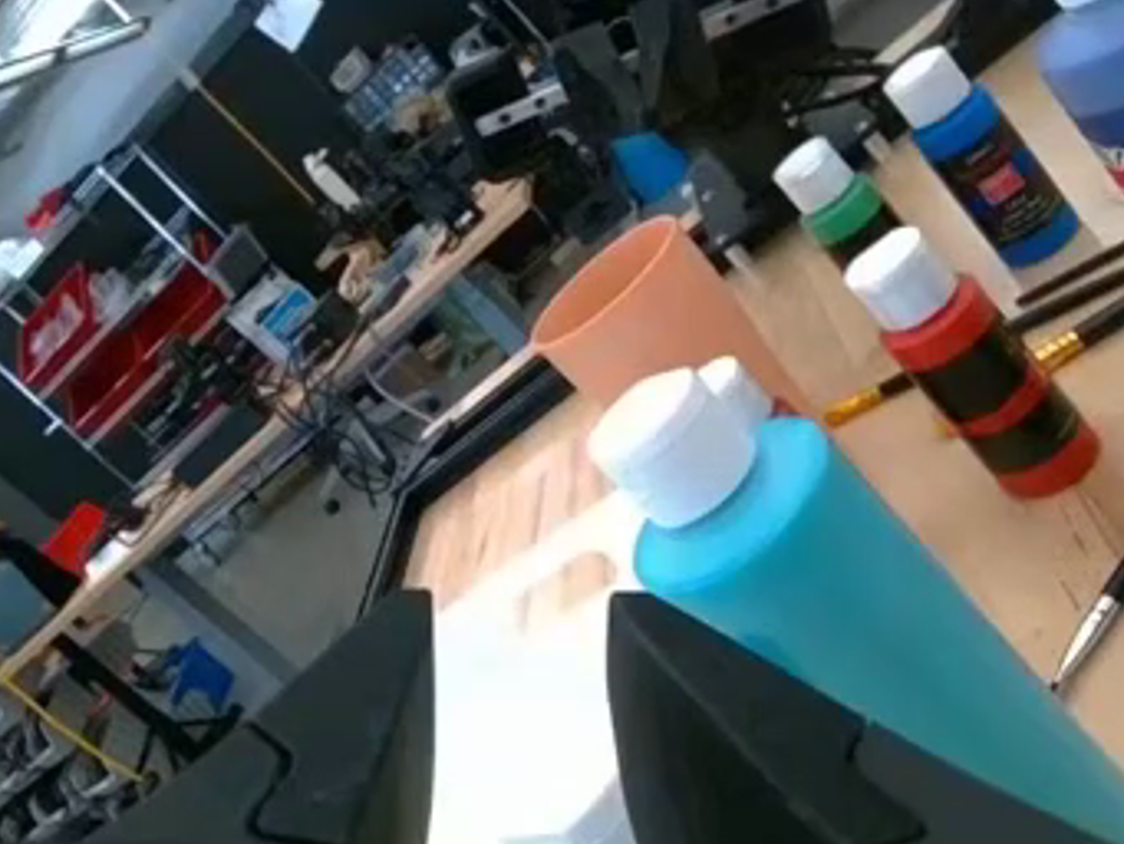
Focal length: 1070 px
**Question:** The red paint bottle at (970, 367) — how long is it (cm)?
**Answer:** Roughly 10.4 centimetres at its longest.

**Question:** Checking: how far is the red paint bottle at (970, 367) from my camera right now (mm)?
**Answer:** Somewhere near 337 millimetres.

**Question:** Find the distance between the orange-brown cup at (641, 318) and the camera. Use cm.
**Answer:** About 42.1 centimetres from the camera.

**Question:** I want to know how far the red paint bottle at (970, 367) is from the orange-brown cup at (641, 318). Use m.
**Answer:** Best guess: 0.125 metres.

